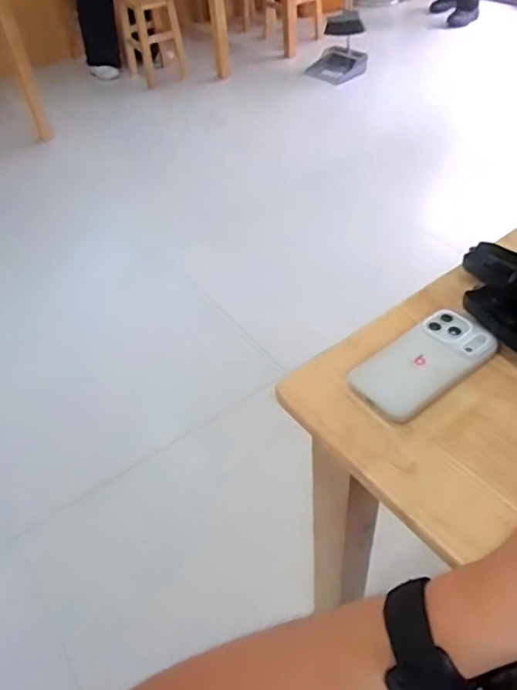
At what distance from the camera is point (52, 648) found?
1.328 meters

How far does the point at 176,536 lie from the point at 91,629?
295mm

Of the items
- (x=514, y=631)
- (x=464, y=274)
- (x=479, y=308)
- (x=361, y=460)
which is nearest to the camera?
(x=514, y=631)

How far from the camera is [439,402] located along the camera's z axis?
1.741 feet

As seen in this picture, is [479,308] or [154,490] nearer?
[479,308]

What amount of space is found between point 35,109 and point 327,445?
2644 mm

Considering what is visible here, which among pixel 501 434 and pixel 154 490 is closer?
pixel 501 434

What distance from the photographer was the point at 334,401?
535 mm

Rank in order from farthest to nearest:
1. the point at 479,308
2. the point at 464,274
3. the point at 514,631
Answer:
the point at 464,274 > the point at 479,308 > the point at 514,631

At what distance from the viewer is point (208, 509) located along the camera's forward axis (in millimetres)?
1447

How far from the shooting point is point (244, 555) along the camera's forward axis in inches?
57.68

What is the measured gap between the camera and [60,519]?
1324 mm

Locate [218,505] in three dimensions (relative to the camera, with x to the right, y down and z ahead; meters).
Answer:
(-0.106, 0.427, 1.452)

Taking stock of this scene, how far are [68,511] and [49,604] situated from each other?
0.759 feet

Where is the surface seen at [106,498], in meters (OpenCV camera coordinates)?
(-0.378, 0.382, 1.357)

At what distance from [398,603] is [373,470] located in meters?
0.175

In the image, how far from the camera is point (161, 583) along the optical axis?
1.400m

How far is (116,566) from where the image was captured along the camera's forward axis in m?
1.381

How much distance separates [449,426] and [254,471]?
3.329ft

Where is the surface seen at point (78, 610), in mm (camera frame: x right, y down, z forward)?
(-445, 654, 1349)

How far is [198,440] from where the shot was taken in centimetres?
141.6

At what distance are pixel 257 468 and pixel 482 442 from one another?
40.54 inches

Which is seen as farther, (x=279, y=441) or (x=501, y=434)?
(x=279, y=441)
